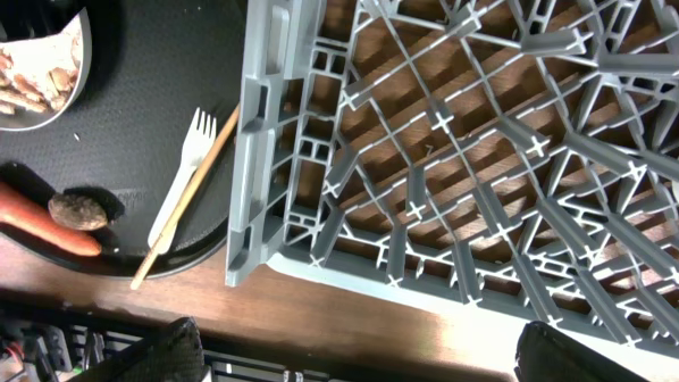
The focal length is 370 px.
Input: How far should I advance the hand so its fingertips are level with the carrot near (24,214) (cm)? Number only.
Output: 24.2
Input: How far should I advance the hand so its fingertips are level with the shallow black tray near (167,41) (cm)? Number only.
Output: 24.9
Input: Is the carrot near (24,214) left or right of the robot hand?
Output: left
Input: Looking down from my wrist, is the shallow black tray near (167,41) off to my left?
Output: yes
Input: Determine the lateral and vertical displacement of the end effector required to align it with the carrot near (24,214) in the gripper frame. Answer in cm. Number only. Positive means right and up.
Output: -32.6, -8.4
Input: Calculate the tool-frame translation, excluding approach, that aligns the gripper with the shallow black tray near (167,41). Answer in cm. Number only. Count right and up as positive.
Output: -15.7, 6.8
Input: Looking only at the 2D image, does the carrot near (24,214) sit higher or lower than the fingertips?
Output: higher
